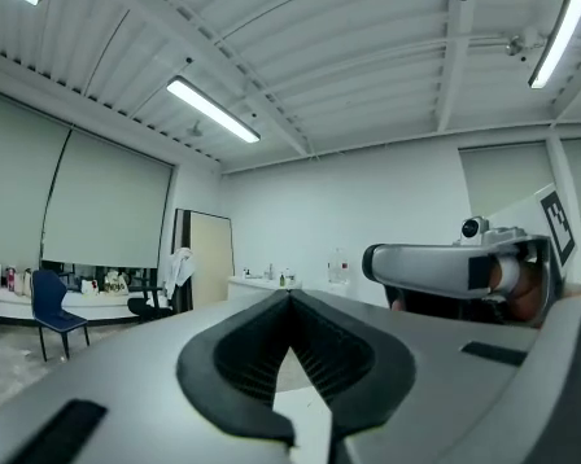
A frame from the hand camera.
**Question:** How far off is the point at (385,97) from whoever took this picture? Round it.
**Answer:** ~184 cm.

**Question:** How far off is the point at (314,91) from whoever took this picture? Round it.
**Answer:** ~183 cm.

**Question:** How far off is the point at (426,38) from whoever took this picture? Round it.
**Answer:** ~97 cm.

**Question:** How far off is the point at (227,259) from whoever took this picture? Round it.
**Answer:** ~364 cm.

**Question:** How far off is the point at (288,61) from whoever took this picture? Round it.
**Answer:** ~142 cm.

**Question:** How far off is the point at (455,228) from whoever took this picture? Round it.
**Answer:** ~216 cm.

